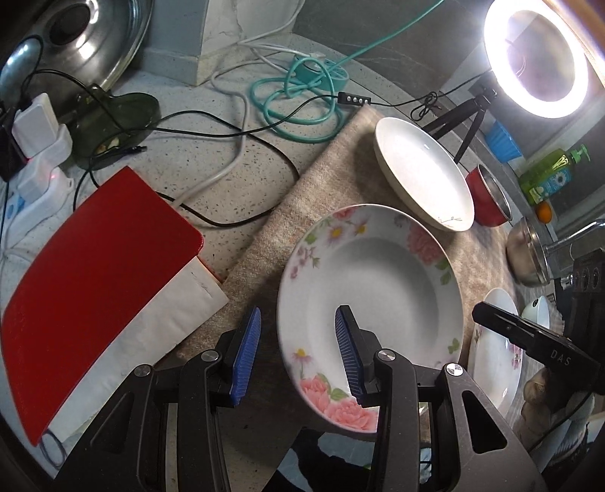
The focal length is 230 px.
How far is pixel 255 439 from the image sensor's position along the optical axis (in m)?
0.137

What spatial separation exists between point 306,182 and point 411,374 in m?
0.180

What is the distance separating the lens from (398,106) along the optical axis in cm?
41.4

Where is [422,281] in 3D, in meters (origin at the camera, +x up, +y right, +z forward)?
(-0.028, 0.117, 0.194)

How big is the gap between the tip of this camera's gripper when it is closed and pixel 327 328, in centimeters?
4.3

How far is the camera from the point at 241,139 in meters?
0.236

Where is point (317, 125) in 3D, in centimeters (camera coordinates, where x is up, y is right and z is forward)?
(17.9, 2.7, 29.6)

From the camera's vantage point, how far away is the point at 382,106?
0.400 m

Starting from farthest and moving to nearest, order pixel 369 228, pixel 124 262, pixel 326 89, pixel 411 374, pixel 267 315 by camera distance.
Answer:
pixel 326 89 > pixel 369 228 > pixel 267 315 > pixel 124 262 > pixel 411 374

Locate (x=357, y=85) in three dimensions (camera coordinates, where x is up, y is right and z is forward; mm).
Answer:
(367, 130, 408)

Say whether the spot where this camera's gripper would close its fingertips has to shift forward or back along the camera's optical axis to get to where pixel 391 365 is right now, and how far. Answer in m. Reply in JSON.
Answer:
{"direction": "back", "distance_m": 0.061}

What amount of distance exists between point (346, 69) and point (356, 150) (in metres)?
0.327

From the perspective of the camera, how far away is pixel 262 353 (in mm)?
148

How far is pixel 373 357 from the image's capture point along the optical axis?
0.075 m

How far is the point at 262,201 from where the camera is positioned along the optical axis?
0.223m

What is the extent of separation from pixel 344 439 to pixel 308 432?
0.036m

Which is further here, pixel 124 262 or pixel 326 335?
pixel 326 335

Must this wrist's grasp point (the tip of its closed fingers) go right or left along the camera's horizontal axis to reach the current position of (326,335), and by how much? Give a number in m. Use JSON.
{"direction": "right", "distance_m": 0.020}

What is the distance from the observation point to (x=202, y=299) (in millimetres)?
142

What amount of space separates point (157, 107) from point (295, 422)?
1.215 feet

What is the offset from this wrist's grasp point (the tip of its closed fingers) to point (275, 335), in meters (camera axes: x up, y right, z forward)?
(-0.024, -0.016, 0.024)

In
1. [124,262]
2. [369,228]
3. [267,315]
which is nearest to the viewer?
[124,262]

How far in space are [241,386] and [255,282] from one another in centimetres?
9.1

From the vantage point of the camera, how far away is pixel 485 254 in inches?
10.93

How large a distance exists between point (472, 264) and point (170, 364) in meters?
0.354

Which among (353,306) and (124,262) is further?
(353,306)

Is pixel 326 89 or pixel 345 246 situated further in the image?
pixel 326 89
